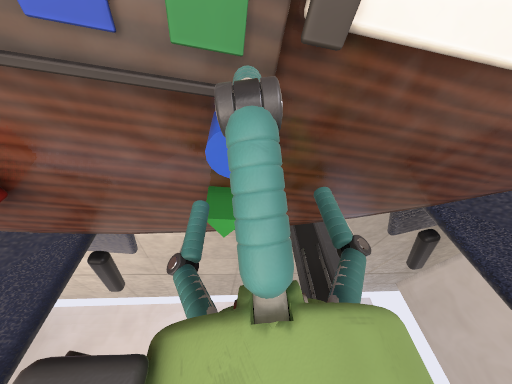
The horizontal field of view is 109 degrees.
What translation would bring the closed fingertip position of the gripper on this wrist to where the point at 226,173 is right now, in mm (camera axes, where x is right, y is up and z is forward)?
(-26, 1, 23)

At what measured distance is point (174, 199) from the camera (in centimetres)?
24.8

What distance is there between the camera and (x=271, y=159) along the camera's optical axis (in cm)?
4.2

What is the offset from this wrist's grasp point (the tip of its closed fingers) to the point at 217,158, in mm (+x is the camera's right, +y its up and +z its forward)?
(-31, 11, 11)

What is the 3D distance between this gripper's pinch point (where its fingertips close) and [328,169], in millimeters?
129

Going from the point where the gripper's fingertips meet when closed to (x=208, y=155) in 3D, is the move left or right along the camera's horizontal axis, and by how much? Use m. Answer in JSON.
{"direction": "left", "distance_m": 0.038}

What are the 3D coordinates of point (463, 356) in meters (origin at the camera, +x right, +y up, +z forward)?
(2.659, -2.108, 2.350)

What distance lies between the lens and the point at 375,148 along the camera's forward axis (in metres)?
0.21

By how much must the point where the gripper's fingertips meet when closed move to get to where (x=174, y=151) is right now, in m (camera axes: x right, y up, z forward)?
(-0.087, 0.028, 0.062)

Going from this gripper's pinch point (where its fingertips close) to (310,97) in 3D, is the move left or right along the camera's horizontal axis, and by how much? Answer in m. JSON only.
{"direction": "right", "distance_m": 0.047}

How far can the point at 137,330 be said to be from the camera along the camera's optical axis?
3.02m

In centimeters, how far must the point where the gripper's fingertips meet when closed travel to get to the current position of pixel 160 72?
10.1

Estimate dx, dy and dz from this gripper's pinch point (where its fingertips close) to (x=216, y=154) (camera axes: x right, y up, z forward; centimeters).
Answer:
(-3.2, 1.4, 0.9)

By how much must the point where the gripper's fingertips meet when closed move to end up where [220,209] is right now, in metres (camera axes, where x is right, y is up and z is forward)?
(-0.042, -0.035, 0.079)

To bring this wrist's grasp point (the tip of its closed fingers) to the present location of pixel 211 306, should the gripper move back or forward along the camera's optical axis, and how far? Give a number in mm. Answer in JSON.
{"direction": "back", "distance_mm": 42}

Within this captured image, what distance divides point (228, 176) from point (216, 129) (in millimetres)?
41

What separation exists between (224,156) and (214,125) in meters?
0.03

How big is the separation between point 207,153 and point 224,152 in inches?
0.51

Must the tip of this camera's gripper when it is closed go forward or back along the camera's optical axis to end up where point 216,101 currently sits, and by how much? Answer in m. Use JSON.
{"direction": "back", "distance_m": 0.089}

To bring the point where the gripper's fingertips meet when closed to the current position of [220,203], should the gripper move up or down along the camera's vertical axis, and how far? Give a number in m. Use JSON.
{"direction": "down", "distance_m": 0.029}
